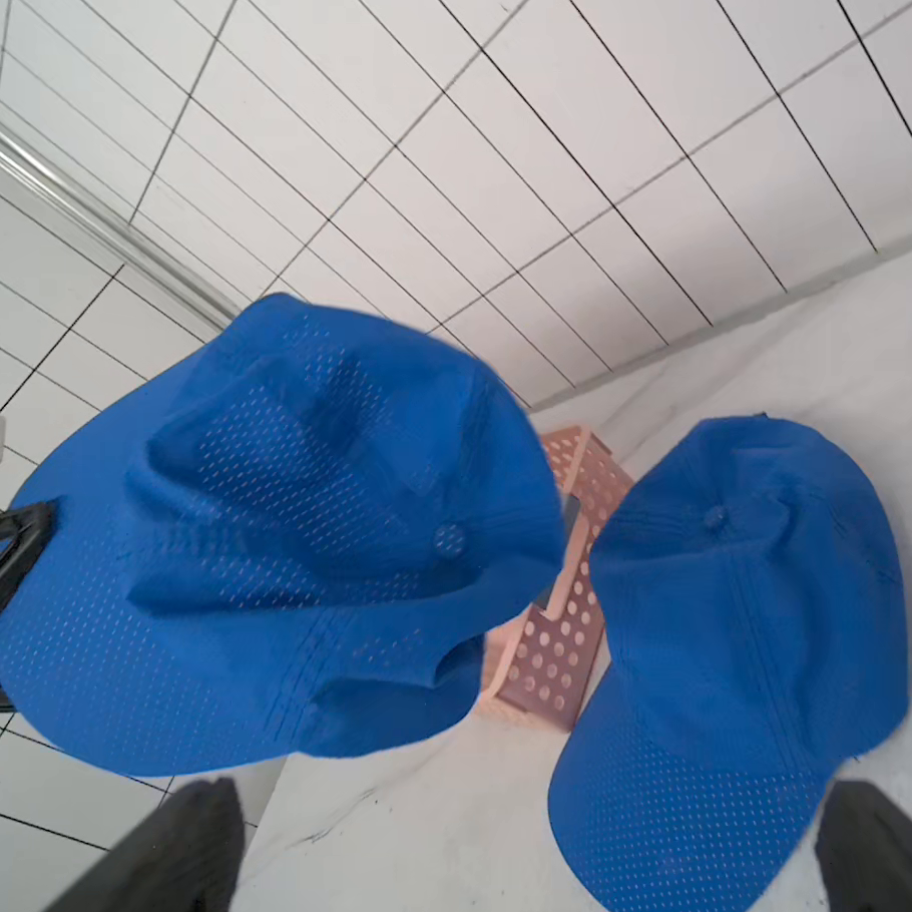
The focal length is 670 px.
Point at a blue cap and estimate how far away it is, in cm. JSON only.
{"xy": [744, 550], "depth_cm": 33.7}
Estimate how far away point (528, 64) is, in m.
0.515
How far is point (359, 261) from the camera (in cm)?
74.3
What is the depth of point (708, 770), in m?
0.359
